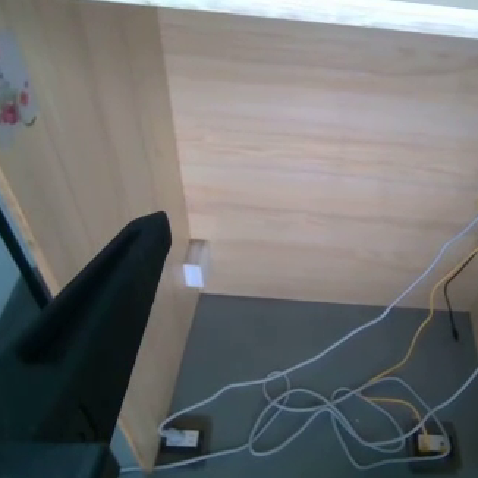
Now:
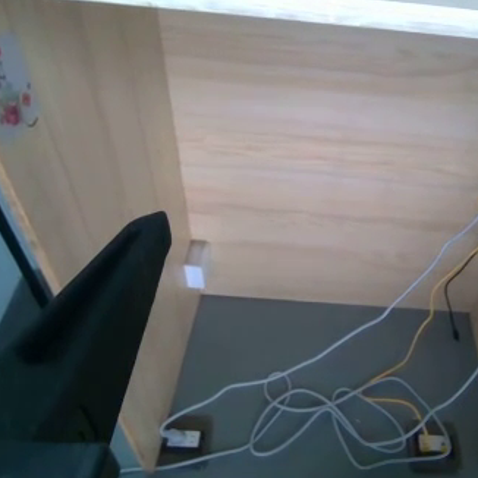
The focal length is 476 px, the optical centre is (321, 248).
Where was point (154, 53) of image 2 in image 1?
[153, 52]
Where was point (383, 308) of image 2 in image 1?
[383, 308]
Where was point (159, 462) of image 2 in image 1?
[157, 462]
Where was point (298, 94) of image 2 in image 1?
[298, 93]
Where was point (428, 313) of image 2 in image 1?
[428, 312]
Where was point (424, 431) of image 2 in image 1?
[423, 431]
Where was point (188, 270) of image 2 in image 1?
[187, 269]
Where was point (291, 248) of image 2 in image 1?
[290, 248]
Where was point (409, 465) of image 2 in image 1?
[408, 465]
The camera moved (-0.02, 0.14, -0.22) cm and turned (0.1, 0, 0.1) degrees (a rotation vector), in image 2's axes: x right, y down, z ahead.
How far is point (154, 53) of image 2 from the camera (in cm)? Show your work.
Same point in image 1: (153, 52)
Lens distortion: small
Without the rotation = (153, 52) rotated by (-0.1, 0, -0.1) degrees = (153, 53)
Disparity in x = 153 - 154 = -1 px, too small to triangulate
Depth ≈ 68.4 cm
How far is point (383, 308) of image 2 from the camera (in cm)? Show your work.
Same point in image 1: (383, 308)
Lens distortion: small
Without the rotation = (383, 308) rotated by (-0.1, 0, -0.1) degrees = (383, 309)
Disparity in y = 309 - 308 = 1 px, too small to triangulate
Depth ≈ 117.4 cm
